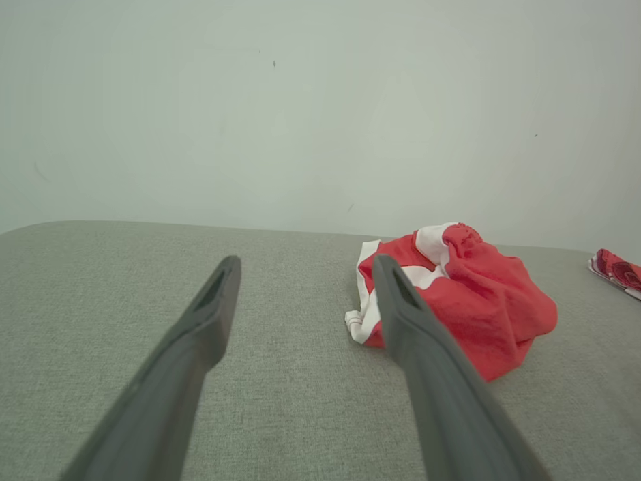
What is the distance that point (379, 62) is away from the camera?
59.1 centimetres

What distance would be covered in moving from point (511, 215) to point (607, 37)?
38.8 centimetres

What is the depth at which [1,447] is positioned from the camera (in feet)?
0.56

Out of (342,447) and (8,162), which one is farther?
(8,162)

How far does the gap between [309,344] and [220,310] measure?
0.21 meters

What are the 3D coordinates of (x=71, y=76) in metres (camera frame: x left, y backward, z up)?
(0.412, -0.506, 0.272)

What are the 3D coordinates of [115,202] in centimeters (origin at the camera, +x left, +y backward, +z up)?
(39.0, -60.3, 7.1)

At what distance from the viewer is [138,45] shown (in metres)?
0.51

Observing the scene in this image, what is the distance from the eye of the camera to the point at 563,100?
0.68 metres

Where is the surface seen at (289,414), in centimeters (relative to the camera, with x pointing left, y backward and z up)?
(2.1, -22.4, -11.7)

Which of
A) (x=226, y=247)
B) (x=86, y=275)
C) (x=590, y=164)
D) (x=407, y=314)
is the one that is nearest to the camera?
(x=407, y=314)

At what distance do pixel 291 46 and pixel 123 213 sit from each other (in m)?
0.44

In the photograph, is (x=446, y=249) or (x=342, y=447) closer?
(x=342, y=447)

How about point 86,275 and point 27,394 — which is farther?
point 86,275

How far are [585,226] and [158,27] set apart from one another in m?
1.00

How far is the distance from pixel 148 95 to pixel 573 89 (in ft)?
2.69

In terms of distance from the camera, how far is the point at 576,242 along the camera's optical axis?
0.83 meters

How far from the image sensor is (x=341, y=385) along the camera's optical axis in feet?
0.82

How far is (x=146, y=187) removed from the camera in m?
0.60

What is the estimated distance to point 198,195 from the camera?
626 mm

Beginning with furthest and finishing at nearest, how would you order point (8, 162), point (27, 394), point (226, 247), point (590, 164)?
point (590, 164)
point (8, 162)
point (226, 247)
point (27, 394)

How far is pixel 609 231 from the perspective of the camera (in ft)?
2.75

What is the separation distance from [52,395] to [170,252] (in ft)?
0.66
